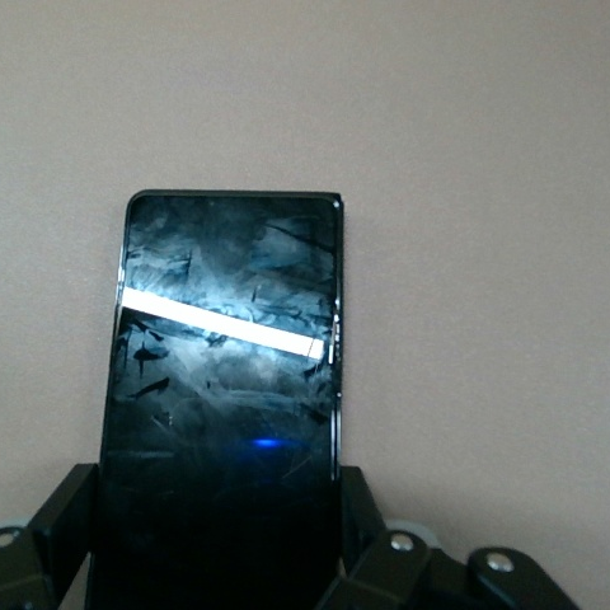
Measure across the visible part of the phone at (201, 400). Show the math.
True span ≈ 7.0 cm
Opposite edges: (107, 399), (338, 402)
Span in the image = √((338 − 107)² + (402 − 399)²) = 231 px
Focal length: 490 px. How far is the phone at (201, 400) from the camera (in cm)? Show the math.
Depth = focal length × true span ÷ span in the image = 490 × 7.0 ÷ 231 = 14.8 cm
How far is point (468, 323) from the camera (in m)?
0.160
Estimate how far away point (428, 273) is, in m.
0.164
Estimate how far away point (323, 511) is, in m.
0.139
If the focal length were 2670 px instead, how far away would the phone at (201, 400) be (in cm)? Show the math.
Depth = focal length × true span ÷ span in the image = 2670 × 7.0 ÷ 231 = 80.9 cm
